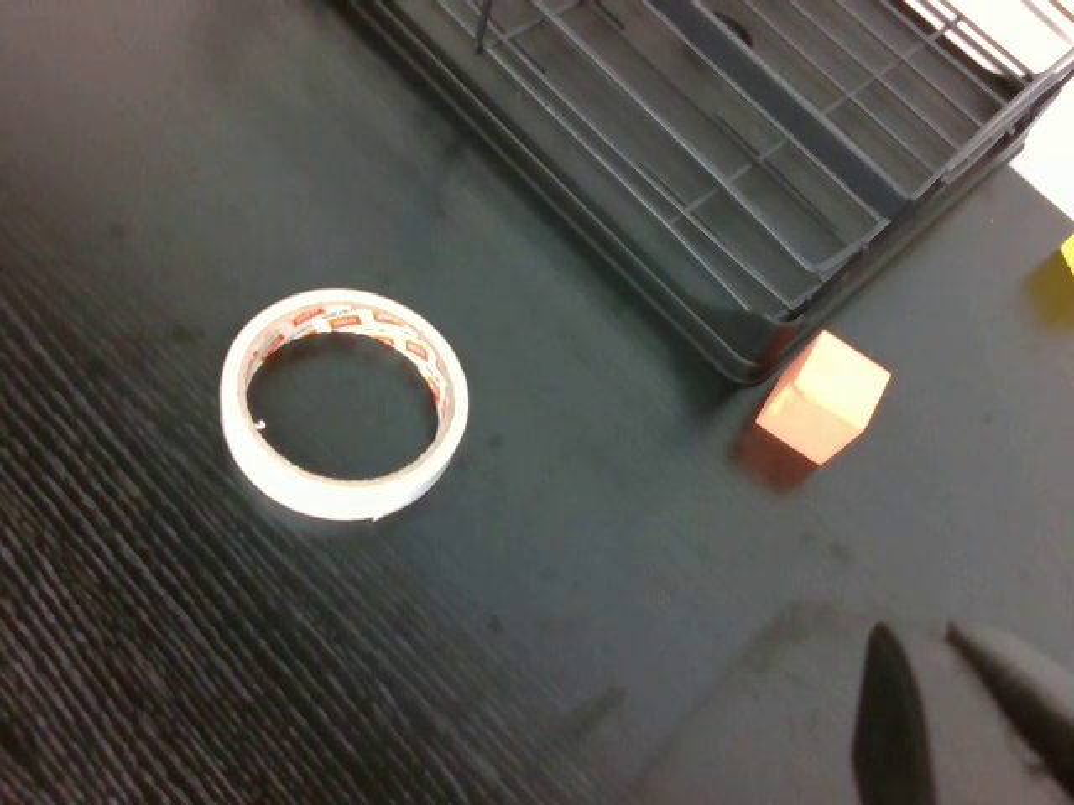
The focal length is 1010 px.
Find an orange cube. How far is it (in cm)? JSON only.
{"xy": [821, 399], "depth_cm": 43.7}
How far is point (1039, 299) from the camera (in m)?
0.562
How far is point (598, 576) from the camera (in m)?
0.410
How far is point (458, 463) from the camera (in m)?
0.414
